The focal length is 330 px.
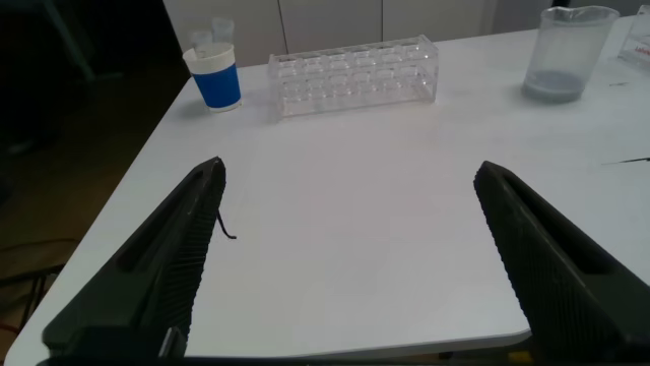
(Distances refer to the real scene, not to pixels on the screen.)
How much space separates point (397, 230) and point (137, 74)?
3280 mm

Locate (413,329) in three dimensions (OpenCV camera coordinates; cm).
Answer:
(7.1, 11.0, 24.3)

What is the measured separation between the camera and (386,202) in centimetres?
34.2

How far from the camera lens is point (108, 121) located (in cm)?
230.8

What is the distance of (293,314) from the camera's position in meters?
0.263

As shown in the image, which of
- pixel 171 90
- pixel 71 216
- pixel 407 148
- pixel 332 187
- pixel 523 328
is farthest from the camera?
pixel 171 90

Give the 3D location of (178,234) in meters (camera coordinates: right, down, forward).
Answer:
(-0.035, 0.013, 0.083)

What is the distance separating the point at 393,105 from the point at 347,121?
78 mm

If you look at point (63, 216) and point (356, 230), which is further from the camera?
point (63, 216)

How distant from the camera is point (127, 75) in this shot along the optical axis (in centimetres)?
293.2

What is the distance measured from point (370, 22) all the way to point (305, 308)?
129.9 cm

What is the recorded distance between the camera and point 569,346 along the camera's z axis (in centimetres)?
7.1

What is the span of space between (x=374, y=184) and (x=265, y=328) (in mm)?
187

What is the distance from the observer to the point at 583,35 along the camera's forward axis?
15.19 inches

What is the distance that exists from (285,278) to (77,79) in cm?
366.1

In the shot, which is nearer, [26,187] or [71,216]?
[71,216]

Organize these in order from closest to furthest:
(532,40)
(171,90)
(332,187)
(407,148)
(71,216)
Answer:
(332,187) < (407,148) < (532,40) < (71,216) < (171,90)

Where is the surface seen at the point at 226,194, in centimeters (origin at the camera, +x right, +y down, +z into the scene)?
(-10.6, 1.5, 38.1)

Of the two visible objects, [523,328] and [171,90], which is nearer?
[523,328]

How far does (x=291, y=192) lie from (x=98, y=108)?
2.769 meters

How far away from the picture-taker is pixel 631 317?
0.202ft

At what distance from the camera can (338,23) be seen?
131.3 cm

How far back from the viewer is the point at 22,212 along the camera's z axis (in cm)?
165.0
